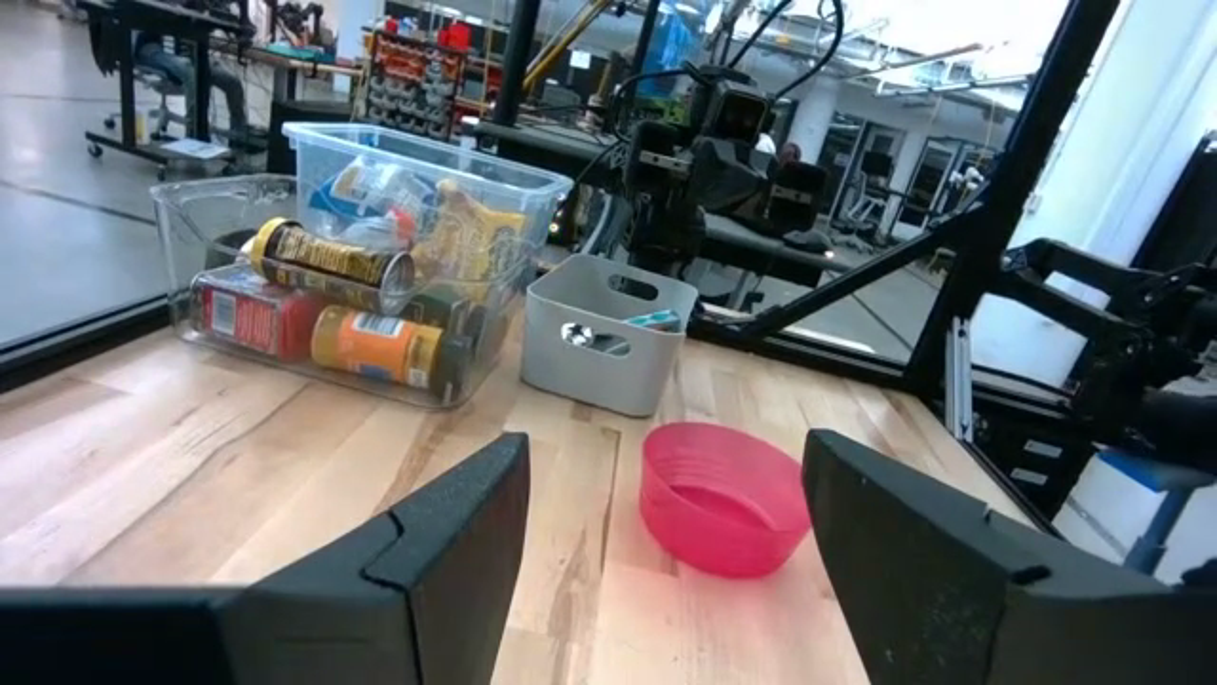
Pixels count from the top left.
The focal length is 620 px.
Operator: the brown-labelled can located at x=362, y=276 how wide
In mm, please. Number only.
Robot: 39
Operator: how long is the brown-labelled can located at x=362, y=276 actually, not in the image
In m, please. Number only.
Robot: 0.114
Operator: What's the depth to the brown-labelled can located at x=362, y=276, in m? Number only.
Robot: 0.448
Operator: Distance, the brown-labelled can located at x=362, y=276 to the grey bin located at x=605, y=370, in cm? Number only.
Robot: 20.2
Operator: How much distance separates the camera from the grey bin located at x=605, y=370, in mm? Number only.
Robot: 517
